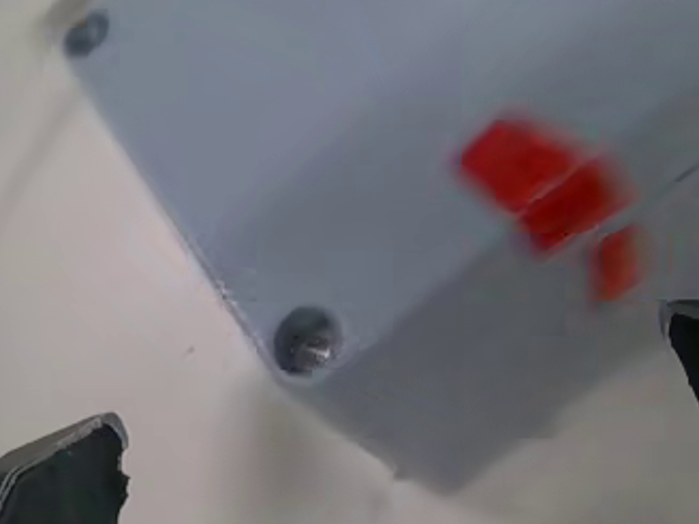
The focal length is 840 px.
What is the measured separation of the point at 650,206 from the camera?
0.10m

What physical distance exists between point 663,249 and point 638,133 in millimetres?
23

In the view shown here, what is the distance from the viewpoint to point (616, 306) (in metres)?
0.11

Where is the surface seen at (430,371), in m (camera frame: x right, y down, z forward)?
(0.010, 0.013, 0.101)

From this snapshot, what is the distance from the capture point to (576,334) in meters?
0.11

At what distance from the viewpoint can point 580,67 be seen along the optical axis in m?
0.09

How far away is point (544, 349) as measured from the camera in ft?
0.35

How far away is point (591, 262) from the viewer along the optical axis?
10.2 centimetres

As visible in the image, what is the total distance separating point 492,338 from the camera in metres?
0.10

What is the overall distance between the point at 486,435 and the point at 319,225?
4.3cm

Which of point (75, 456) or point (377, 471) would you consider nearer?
point (75, 456)

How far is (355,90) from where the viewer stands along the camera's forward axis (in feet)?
0.33

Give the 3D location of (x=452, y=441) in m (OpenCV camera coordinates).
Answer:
(0.014, 0.024, 0.112)

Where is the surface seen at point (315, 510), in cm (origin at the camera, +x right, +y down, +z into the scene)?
(-0.5, 4.0, 13.3)

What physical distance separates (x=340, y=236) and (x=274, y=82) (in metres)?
0.03

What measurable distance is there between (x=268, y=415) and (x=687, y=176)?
0.08 metres

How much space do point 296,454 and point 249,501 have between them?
0.01m

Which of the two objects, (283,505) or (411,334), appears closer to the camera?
(411,334)

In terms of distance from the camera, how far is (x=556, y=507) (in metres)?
0.12

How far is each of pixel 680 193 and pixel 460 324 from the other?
0.03 meters

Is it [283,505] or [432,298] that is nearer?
[432,298]
